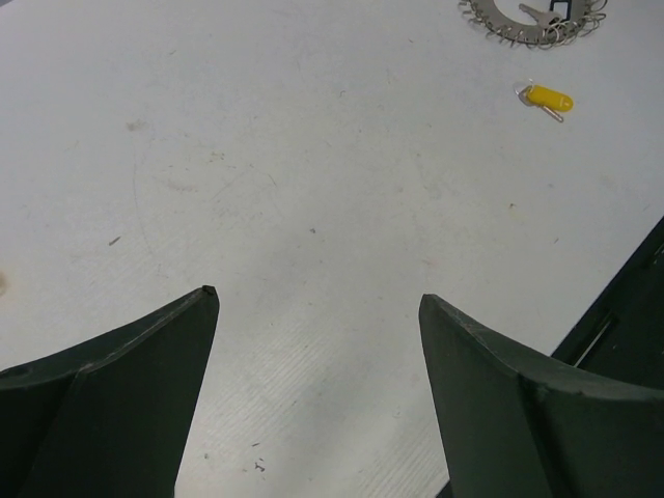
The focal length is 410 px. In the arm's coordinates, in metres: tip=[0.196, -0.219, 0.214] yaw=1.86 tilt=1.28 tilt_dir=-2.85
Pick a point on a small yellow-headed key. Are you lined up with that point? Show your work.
Small yellow-headed key: at (541, 95)
Going straight down, the gripper lands at: (325, 367)
Offset right in the picture ≈ 0.219 m
Offset up in the picture ≈ 0.275 m
Picture right, in the arm's axes = (cos(yaw), sin(yaw)) = (cos(1.86), sin(1.86)) = (-0.285, 0.958)
Picture up, in the arm's axes = (-sin(yaw), cos(yaw)) = (-0.958, -0.285)
Move = offset right × picture right + offset up × picture up = 0.219 × (-0.285, 0.958) + 0.275 × (-0.958, -0.285) = (-0.326, 0.131) m
Target = tip + move = (0.196, -0.219) + (-0.326, 0.131) = (-0.130, -0.088) m
Length of the move = √((-0.326)² + 0.131²) = 0.351 m
Lined up (within 0.02 m)? 0.351 ≥ 0.02, so no
